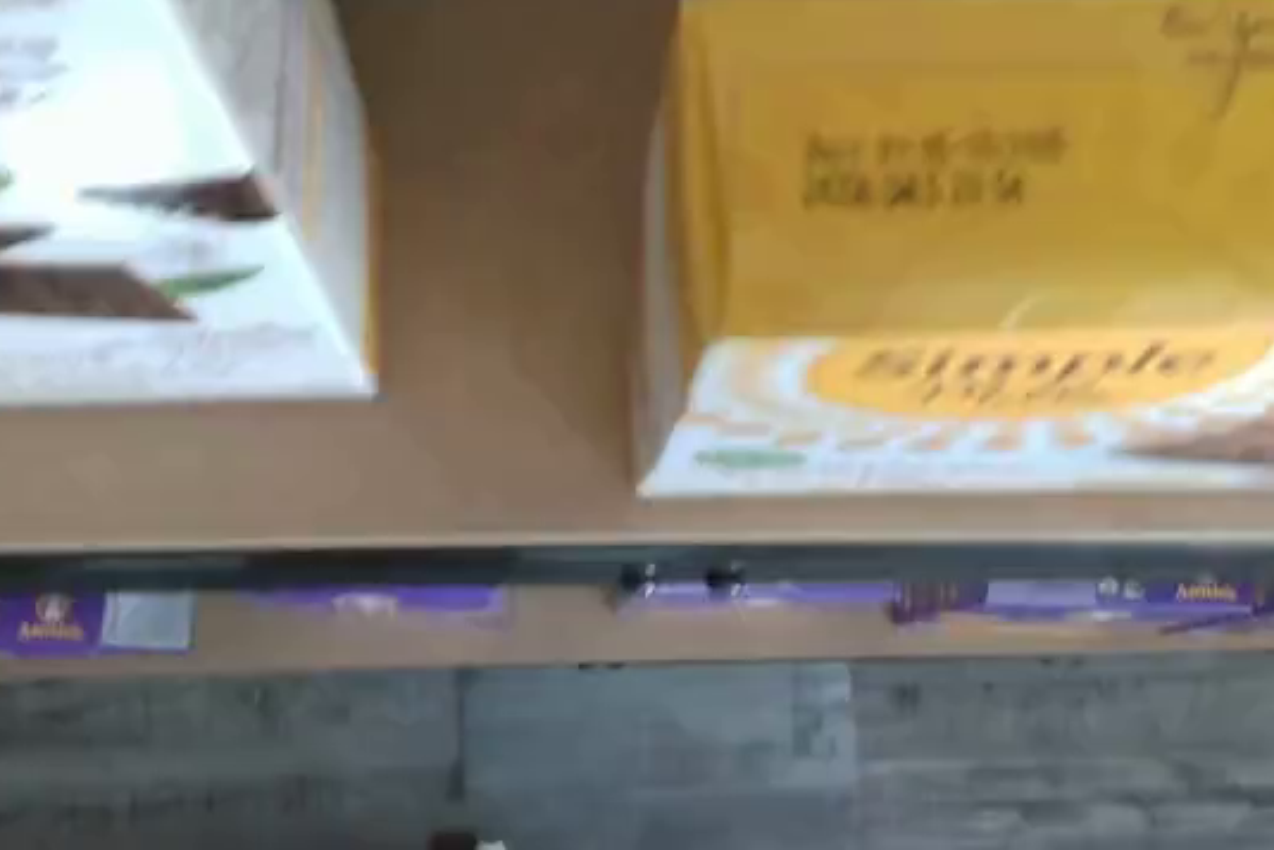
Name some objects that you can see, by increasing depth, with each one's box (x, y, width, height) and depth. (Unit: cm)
purple box: [252, 586, 255, 33], 74.0 cm
purple box: [622, 581, 276, 29], 74.4 cm
purple box: [893, 579, 376, 52], 77.3 cm

